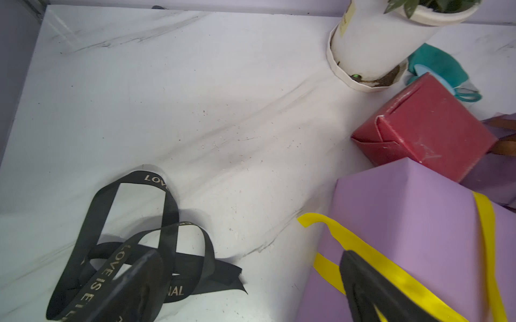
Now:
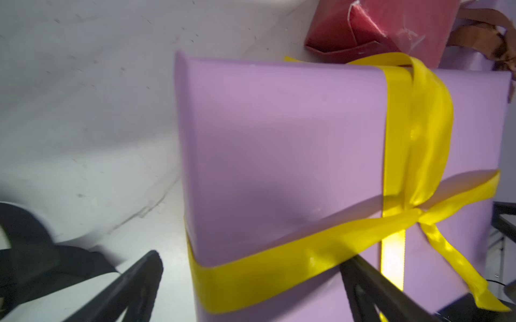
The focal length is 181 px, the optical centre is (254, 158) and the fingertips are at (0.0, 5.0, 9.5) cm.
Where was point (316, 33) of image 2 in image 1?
[356, 130]
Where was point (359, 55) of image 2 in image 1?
[384, 149]
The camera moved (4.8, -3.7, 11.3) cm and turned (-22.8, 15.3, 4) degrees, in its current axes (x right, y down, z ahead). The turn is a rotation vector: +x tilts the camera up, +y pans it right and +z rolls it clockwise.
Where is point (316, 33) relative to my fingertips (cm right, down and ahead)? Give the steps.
Same point in image 1: (356, 130)
Lens distortion: small, but non-square pixels can throw off triangulation
Depth by eye ≈ 20.5 cm
Right of the camera ≈ 7.1 cm
Down from the camera ≈ -13.3 cm
From the fingertips = (right, down, depth) − fingertips = (7.1, -13.3, 20.5) − (0.0, 5.0, 9.5) = (7.1, -18.3, 11.0) cm
Is that point where the fingertips would close? no
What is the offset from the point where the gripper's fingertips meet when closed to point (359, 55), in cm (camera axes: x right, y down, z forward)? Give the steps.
Same point in image 1: (384, 149)
Lens distortion: small, but non-square pixels can throw off triangulation
Depth by eye ≈ 19.4 cm
Right of the camera ≈ 11.4 cm
Down from the camera ≈ -10.4 cm
From the fingertips = (right, down, depth) − fingertips = (11.4, -10.4, 19.4) − (0.0, 5.0, 9.5) = (11.4, -15.4, 9.9) cm
Is that point where the fingertips would close? no
